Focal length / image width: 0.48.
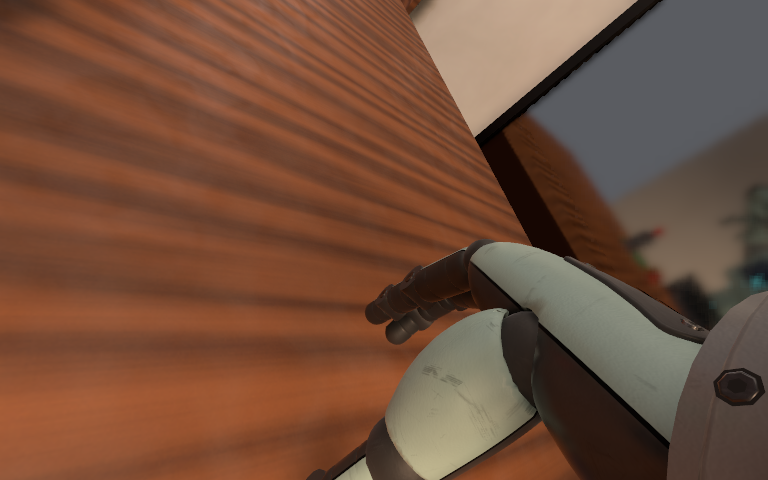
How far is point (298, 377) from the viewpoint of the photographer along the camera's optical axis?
0.785 feet

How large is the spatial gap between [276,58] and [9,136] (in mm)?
290

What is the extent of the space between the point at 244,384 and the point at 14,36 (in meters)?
0.254

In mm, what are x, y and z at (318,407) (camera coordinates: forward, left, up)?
(238, 41, -105)

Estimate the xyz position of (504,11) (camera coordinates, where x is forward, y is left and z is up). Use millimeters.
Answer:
(1197, -381, 723)

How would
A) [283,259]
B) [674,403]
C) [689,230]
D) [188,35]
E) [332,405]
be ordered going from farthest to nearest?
1. [689,230]
2. [188,35]
3. [283,259]
4. [332,405]
5. [674,403]

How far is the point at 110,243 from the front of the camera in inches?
8.09

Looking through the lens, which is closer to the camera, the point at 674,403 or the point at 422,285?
the point at 674,403

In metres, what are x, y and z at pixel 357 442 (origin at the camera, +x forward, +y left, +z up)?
(0.243, 0.017, -0.130)

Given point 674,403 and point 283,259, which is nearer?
point 674,403

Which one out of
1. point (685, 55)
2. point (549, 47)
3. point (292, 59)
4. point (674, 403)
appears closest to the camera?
point (674, 403)

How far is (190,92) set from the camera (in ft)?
1.015

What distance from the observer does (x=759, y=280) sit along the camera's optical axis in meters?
0.648

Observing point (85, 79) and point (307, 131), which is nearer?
point (85, 79)

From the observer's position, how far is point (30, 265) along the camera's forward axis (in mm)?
177

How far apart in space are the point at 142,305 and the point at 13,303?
49 millimetres

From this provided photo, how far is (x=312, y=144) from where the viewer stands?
0.390m

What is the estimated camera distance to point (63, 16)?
0.264m

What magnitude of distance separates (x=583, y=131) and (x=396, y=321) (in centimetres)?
90.3

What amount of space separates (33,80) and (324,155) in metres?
0.224

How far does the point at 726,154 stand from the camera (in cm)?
70.5

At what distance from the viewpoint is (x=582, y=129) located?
89.7cm

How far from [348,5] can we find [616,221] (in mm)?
709
